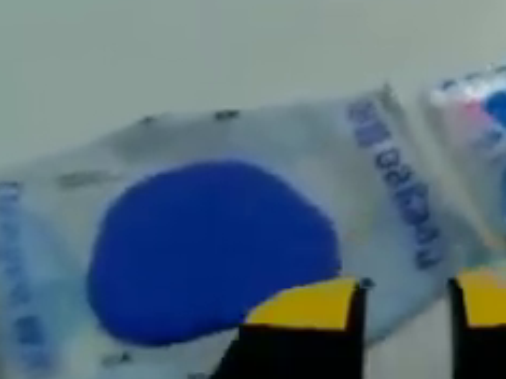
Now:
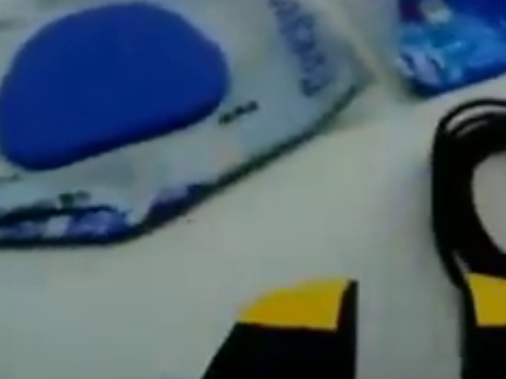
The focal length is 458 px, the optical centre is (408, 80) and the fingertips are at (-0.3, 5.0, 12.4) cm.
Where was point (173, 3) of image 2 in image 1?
[271, 161]
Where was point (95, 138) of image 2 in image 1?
[209, 316]
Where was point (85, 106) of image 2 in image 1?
[192, 284]
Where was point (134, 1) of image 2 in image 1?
[228, 159]
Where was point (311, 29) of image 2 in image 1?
[424, 198]
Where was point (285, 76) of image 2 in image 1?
[399, 248]
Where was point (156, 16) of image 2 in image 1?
[254, 177]
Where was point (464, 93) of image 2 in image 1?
out of view
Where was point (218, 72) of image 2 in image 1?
[329, 244]
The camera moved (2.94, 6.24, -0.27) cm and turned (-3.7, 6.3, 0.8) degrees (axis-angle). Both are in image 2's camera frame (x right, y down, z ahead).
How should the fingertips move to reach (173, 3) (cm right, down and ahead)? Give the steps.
In image 1: (271, 161)
Lens distortion: too large to triangulate
Estimated depth ~ 19.9 cm
Right of the camera ~ -11.4 cm
Down from the camera ~ -3.7 cm
From the fingertips = (right, down, depth) - fingertips = (-11.4, -3.7, 19.9) - (-0.3, 5.0, 12.4) = (-11.1, -8.7, 7.5) cm
Is that point where the fingertips would close? no
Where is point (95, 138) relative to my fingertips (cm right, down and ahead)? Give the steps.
In image 1: (209, 316)
Lens distortion: too large to triangulate
Estimated depth ~ 14.7 cm
Right of the camera ~ -12.2 cm
Down from the camera ~ 2.3 cm
From the fingertips = (right, down, depth) - fingertips = (-12.2, 2.3, 14.7) - (-0.3, 5.0, 12.4) = (-11.9, -2.7, 2.3) cm
Is that point where the fingertips would close? no
